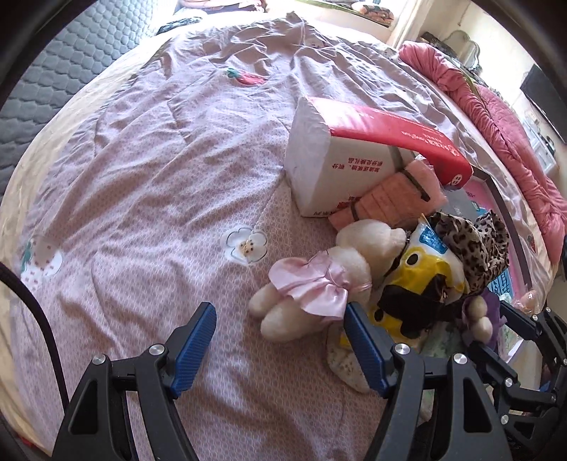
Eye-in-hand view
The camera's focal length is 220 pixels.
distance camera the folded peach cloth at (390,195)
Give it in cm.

I'd say 14.4 cm.

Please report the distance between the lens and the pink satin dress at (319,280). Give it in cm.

11.2 cm, roughly.

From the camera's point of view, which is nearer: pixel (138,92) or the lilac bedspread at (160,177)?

The lilac bedspread at (160,177), I think.

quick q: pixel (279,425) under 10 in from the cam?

Yes

